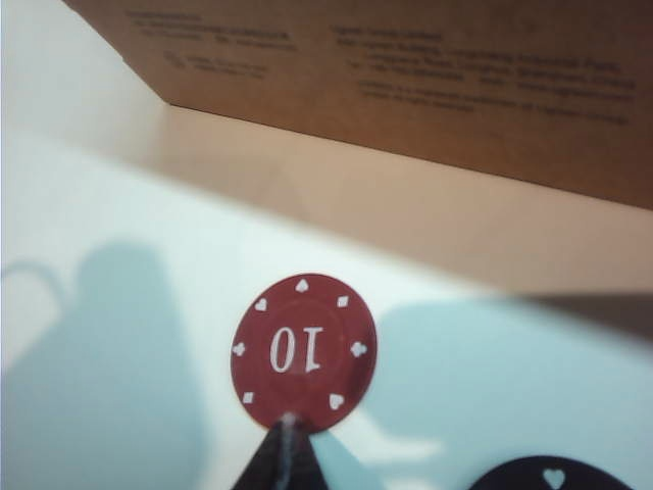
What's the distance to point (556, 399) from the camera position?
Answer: 90 mm
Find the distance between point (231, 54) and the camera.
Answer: 117 mm
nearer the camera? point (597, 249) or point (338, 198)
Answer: point (597, 249)
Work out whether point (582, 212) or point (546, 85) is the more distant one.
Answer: point (582, 212)
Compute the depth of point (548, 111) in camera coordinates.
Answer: 83 mm
